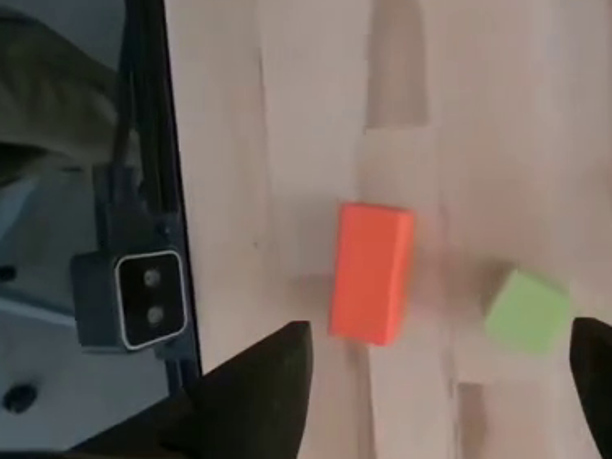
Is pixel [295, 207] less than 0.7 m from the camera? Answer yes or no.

yes

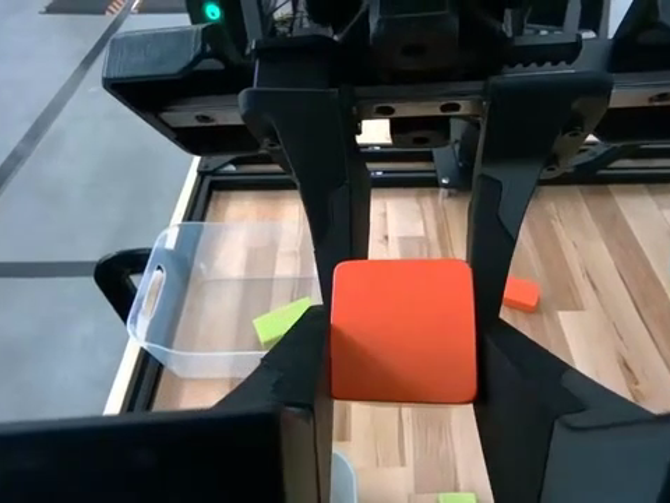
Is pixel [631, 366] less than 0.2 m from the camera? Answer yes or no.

no

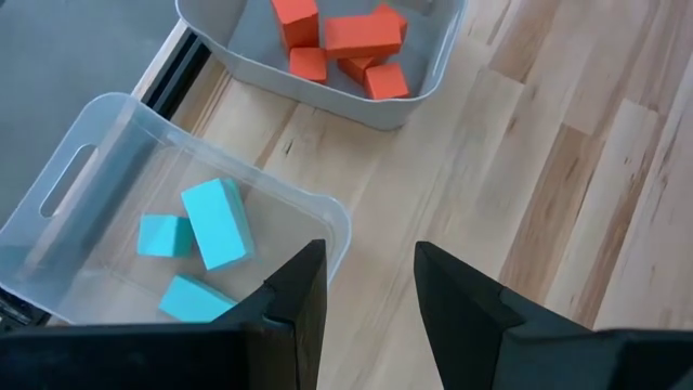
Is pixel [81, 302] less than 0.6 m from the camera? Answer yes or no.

yes

